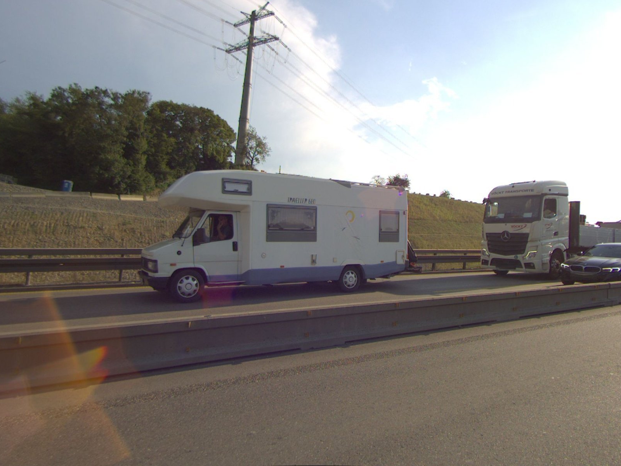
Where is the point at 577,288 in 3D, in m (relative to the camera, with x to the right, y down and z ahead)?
(5.91, 1.18, 8.34)

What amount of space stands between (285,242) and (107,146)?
248 feet

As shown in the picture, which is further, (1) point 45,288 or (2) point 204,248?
(1) point 45,288

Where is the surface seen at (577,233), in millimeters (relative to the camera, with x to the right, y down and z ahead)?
(10913, 24, 15388)

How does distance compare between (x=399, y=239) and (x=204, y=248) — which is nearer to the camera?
(x=204, y=248)

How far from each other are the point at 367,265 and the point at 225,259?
3.80 m

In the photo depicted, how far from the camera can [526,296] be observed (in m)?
7.52

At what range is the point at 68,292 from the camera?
834 cm

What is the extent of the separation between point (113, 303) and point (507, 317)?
24.2ft

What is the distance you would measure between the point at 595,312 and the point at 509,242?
754cm

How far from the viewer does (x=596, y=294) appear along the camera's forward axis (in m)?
8.93

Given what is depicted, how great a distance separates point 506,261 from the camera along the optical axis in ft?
47.4

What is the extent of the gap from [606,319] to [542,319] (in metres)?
1.36

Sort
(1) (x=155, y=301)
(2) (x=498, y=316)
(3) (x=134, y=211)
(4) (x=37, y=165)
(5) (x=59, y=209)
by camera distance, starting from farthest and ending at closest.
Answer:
(4) (x=37, y=165) → (3) (x=134, y=211) → (5) (x=59, y=209) → (1) (x=155, y=301) → (2) (x=498, y=316)

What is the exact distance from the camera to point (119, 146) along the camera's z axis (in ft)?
244

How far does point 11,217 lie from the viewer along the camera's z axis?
53.3 meters

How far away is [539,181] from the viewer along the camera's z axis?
46.6ft

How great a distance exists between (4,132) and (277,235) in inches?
3715

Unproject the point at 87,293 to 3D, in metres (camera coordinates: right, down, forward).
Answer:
(-4.82, 1.26, 8.36)

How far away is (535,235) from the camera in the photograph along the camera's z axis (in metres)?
13.9

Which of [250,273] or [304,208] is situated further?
[304,208]

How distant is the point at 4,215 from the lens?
53.1 meters

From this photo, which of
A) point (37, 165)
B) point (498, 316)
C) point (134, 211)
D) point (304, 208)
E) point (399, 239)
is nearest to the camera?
point (498, 316)
